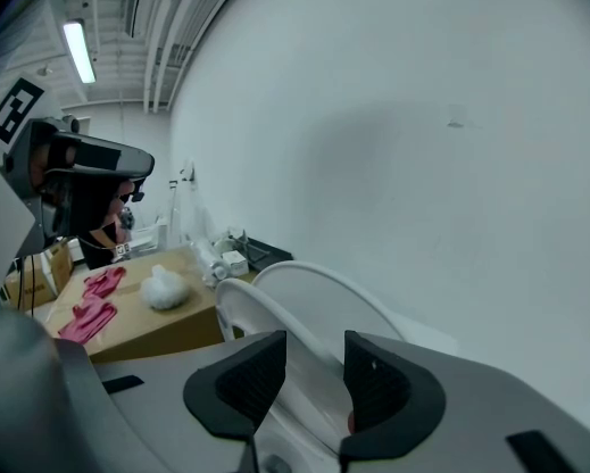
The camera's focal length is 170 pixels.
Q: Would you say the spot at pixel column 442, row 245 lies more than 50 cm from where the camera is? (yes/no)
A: no
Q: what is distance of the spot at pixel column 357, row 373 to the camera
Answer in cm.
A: 7.5 cm
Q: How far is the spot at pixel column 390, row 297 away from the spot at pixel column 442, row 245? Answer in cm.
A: 15.0 cm
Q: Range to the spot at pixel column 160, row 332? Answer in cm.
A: 29.1 cm
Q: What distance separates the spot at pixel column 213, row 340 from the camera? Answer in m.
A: 0.380 m
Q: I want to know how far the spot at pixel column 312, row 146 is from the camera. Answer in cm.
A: 41.6 cm
